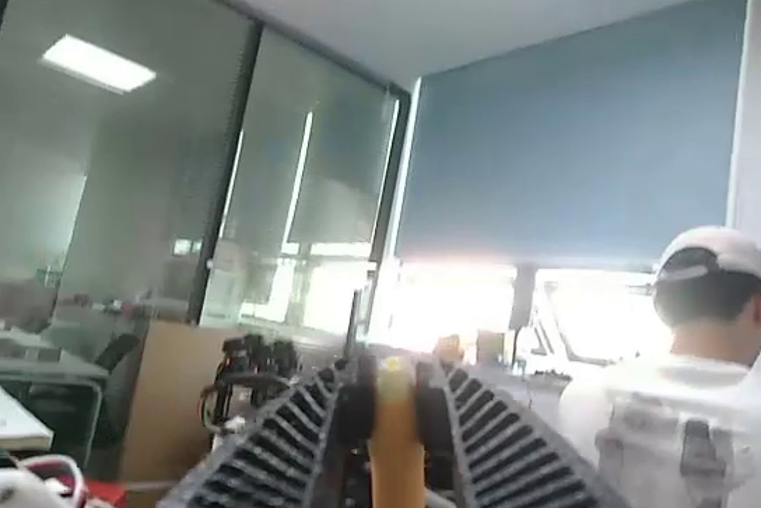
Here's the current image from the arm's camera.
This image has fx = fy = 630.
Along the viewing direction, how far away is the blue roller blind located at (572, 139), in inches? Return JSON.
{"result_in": 102.0}
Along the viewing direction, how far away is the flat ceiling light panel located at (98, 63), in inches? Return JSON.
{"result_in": 100.0}
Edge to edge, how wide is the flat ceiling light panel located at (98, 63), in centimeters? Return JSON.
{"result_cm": 14.9}
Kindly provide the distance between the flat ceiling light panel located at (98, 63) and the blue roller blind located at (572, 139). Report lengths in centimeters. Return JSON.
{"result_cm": 192.1}
